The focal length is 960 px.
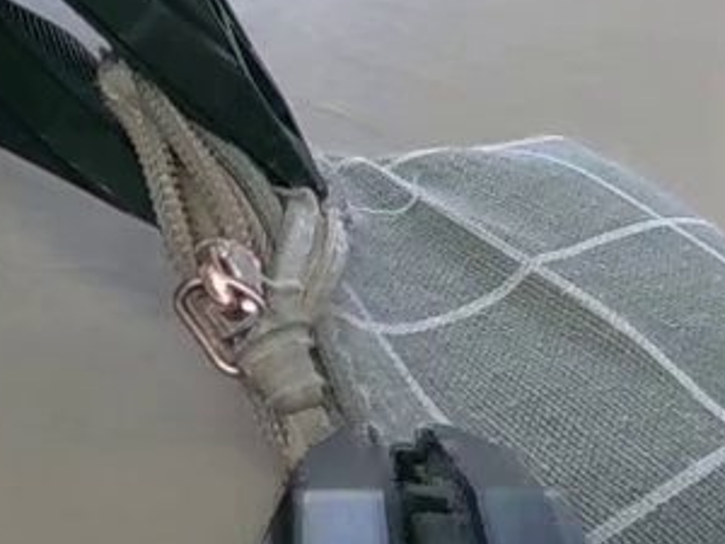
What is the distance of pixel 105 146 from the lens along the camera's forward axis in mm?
134

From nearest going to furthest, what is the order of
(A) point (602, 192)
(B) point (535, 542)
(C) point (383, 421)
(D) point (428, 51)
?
1. (B) point (535, 542)
2. (C) point (383, 421)
3. (A) point (602, 192)
4. (D) point (428, 51)

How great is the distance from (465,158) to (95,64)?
6.1 cm

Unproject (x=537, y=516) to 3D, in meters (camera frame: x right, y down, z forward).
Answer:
(0.014, 0.019, 0.075)

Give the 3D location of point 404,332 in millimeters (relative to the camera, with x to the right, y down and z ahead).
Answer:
(5, 8, 123)

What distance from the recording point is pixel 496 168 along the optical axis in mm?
161

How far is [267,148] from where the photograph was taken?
134 mm

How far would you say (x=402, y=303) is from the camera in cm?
12.7

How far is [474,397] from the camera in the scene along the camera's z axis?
114mm

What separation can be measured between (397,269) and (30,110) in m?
0.055

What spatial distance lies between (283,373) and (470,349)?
2.5 centimetres

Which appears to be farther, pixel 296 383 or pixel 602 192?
pixel 602 192

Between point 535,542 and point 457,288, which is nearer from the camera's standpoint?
point 535,542

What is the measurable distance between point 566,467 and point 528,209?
5.2 cm

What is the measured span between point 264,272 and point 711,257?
0.068m

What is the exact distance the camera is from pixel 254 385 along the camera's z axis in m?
0.113

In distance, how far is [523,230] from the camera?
0.143 metres

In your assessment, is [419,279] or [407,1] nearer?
[419,279]

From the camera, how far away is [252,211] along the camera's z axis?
13.1 cm

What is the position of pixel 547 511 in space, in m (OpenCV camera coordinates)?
(0.015, 0.019, 0.076)

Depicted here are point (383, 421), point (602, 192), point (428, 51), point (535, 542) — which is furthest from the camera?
point (428, 51)

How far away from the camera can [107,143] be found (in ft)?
0.439
